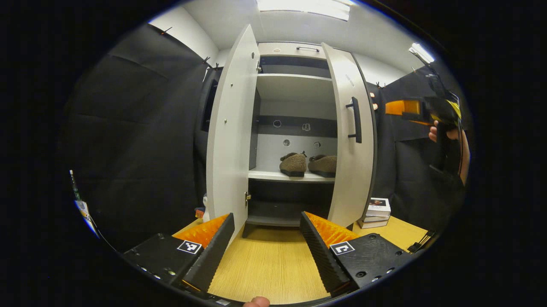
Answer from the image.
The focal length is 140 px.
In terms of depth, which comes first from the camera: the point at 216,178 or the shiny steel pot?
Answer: Not in frame
